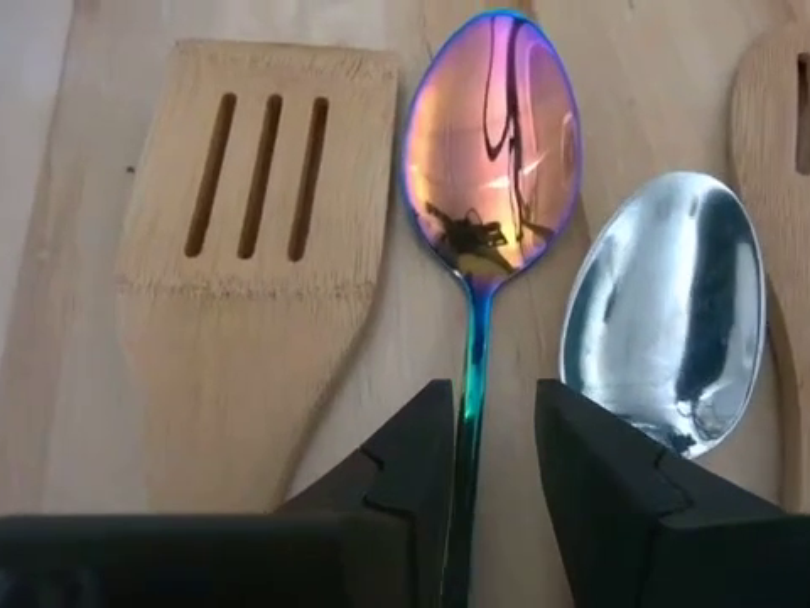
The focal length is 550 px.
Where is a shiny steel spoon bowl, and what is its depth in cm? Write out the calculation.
Position in the image: (664, 320)
Endpoints: (589, 251), (759, 354)
Size in pixels = sqrt((759 - 589)^2 + (354 - 251)^2) = 199 px
Physical size ≈ 3.9 cm
Depth = focal length * physical size / size in pixels = 550 * 3.9 / 199 = 10.8 cm
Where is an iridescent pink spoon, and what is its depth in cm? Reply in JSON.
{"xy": [491, 168], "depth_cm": 12.2}
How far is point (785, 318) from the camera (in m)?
0.12
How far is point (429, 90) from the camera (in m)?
0.13
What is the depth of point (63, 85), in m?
0.15
